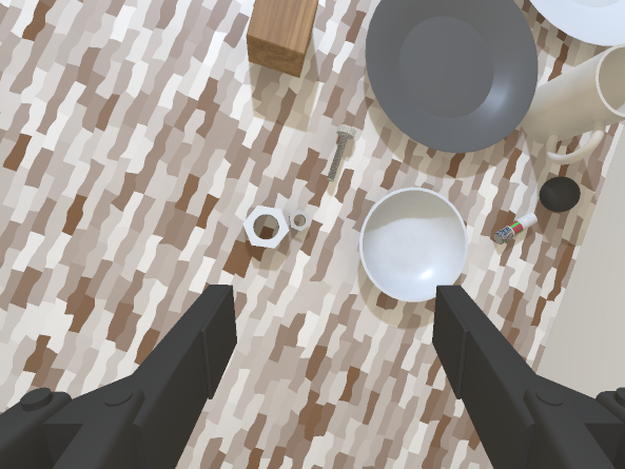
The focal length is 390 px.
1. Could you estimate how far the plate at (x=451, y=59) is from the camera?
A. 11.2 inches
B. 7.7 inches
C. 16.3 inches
C
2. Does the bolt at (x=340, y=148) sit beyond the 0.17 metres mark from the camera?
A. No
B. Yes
B
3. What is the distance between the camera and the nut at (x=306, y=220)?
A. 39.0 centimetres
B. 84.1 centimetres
A
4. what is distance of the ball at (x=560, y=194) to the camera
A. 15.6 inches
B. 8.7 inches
A
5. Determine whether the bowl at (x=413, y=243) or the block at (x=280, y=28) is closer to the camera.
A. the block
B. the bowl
A
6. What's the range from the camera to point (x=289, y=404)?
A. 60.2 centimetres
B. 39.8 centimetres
B
